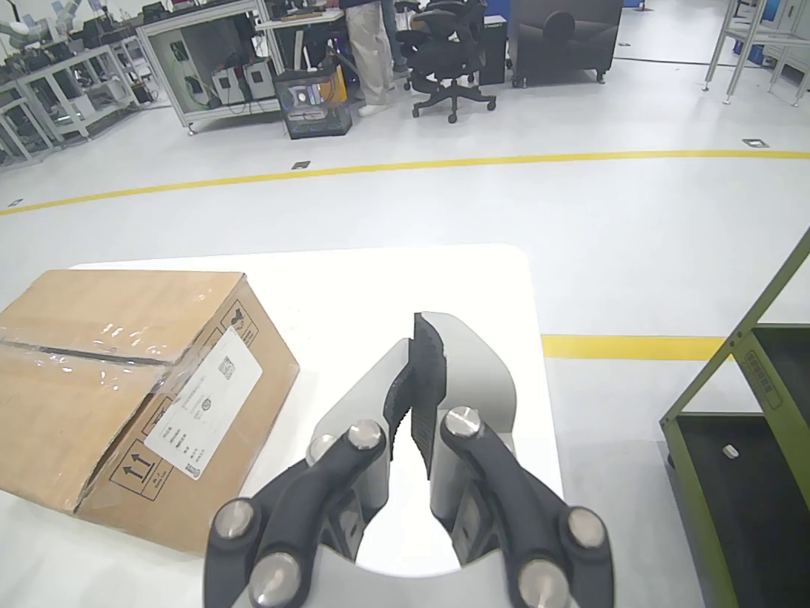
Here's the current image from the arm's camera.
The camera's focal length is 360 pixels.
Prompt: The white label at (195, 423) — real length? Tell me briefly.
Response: I'd say 12.6 centimeters.

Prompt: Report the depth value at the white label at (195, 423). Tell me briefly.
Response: Somewhere near 32.0 centimeters.

